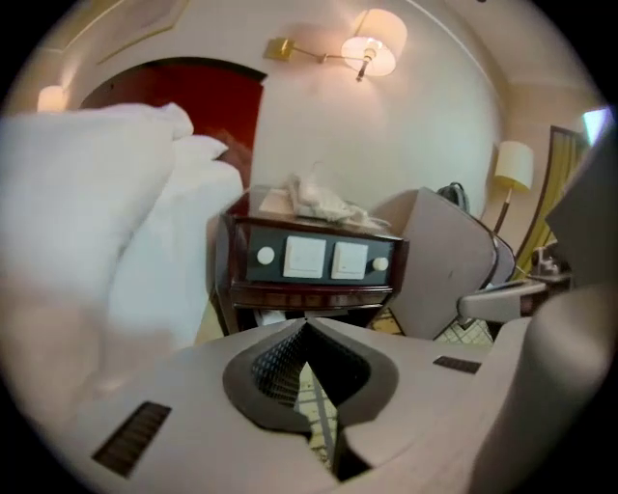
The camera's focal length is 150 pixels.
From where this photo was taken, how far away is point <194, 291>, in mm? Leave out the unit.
242
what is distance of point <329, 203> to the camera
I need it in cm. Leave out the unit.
38.5
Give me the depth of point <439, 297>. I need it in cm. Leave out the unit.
49.2
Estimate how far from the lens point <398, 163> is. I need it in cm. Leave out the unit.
70.7
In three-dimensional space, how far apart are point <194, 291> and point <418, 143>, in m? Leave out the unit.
1.212
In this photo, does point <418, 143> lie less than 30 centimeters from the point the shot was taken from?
no
